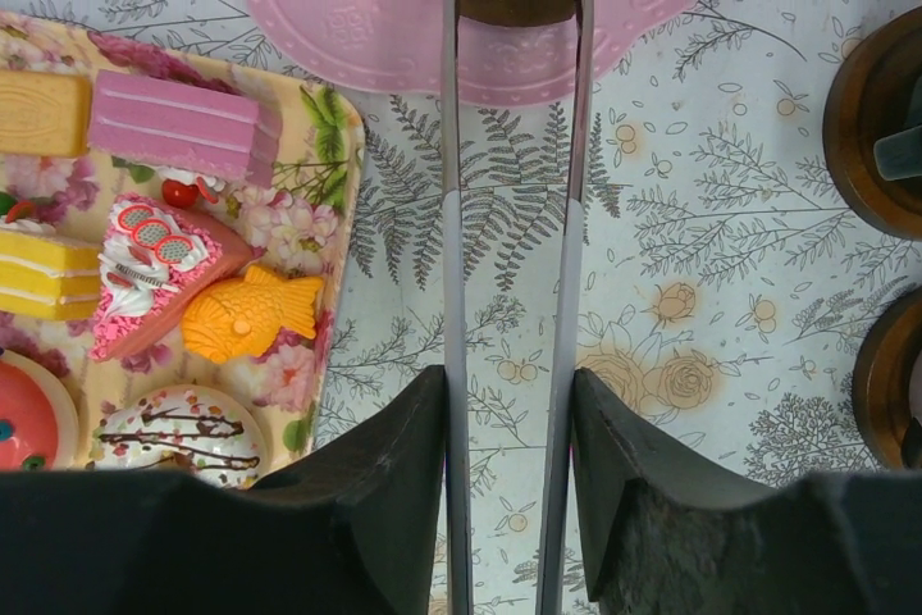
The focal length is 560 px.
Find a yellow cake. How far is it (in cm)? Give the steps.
Pixel: (30, 268)
Endpoints: (28, 315), (34, 222)
Apparent span = √((34 − 28)² + (315 − 222)²) = 93 px
Actual span ≈ 3.9 cm
Distance = focal length × actual span / apparent span = 560 × 3.9 / 93 = 23.5 cm
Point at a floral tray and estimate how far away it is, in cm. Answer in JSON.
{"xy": [290, 218], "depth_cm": 25.4}
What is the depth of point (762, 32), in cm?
25.8
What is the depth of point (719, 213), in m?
0.265
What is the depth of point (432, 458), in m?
0.111
